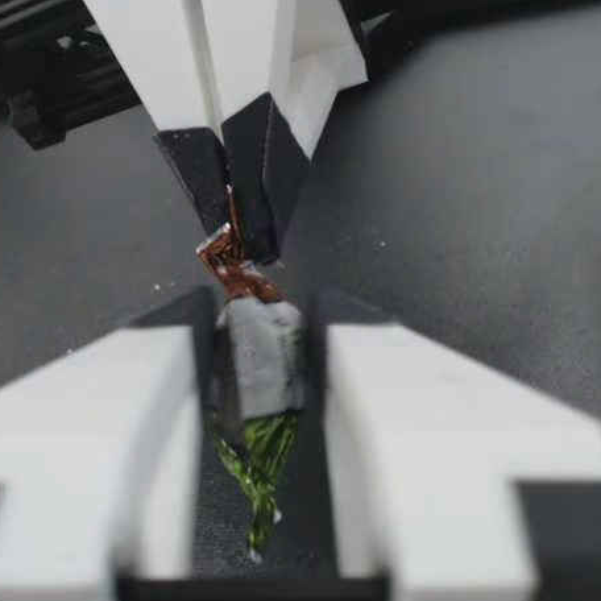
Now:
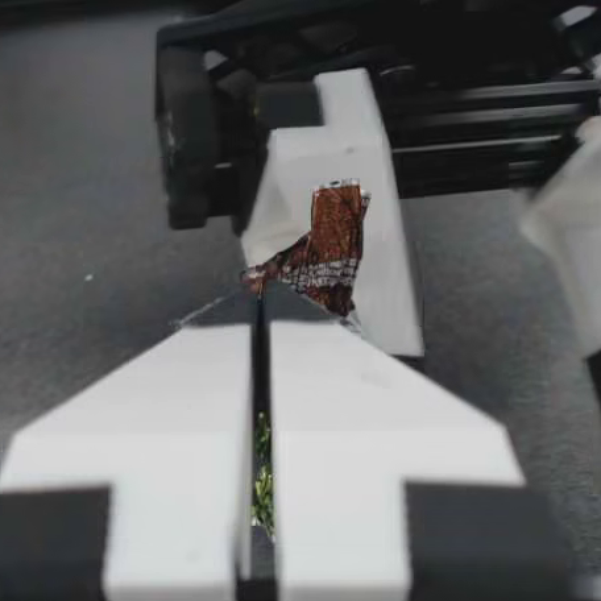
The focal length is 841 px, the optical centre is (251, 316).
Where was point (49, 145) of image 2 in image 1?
[29, 227]
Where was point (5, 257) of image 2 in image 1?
out of view
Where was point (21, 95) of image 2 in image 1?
[2, 182]
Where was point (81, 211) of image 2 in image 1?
[60, 288]
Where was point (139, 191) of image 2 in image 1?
[116, 265]
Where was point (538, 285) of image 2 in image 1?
[503, 330]
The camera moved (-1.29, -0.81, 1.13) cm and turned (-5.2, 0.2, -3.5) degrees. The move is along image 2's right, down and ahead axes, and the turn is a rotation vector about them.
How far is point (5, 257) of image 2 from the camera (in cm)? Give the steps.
In image 1: out of view, so can't triangulate
Depth ≈ 43.3 cm
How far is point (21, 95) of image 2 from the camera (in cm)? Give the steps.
In image 1: (2, 182)
Lens distortion: small
Corrected for the turn = (2, 182) rotated by (5.2, -0.2, 3.5) degrees = (5, 87)
Parallax in x = 5 − 21 = -16 px
Pixels from centre = 5 − 251 = -246 px
Depth = (focal length × move right − pixels from centre × move ahead) ÷ parallax = (841 × (-1.29) − (-246) × 1.13) ÷ (-16) = (-1084.89 − (-277.98)) ÷ (-16) = -806.91 ÷ (-16) = 50.4 cm
